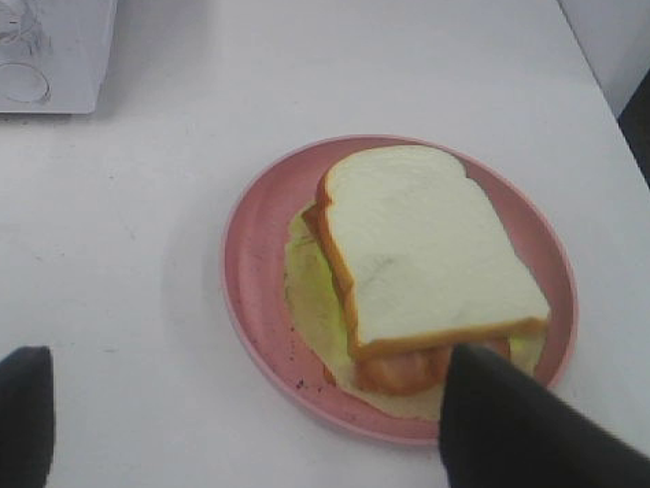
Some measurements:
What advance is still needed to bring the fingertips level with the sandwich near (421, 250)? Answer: Approximately 25.0 centimeters
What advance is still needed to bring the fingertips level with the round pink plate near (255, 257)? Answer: Approximately 29.3 centimeters
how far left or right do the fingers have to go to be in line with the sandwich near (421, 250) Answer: Right 10.1 centimeters
